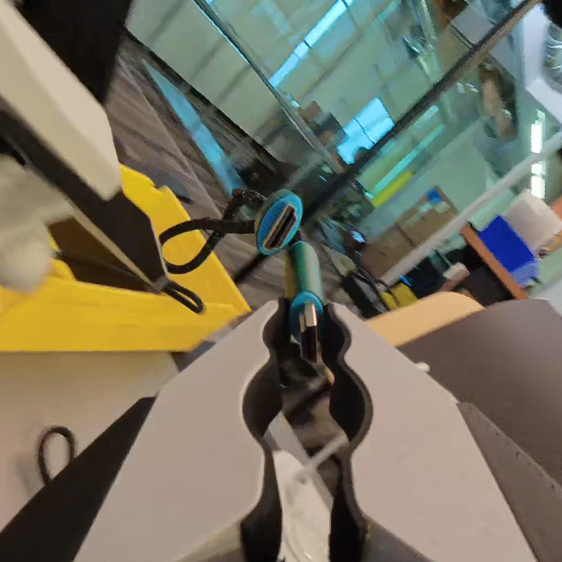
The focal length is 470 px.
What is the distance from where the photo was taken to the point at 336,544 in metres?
0.50

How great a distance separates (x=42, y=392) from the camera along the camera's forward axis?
39.9 centimetres

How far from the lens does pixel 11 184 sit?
0.17m

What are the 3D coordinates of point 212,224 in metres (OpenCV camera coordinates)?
(-0.057, -0.042, 0.418)

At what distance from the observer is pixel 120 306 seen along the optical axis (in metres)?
0.43

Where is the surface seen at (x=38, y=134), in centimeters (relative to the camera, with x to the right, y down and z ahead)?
(-5.2, -3.0, 11.1)

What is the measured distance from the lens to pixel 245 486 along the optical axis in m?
0.07

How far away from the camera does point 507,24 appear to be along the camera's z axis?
5.739 ft

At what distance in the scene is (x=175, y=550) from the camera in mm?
62

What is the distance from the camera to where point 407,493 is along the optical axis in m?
0.07

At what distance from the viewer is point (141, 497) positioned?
0.231 ft
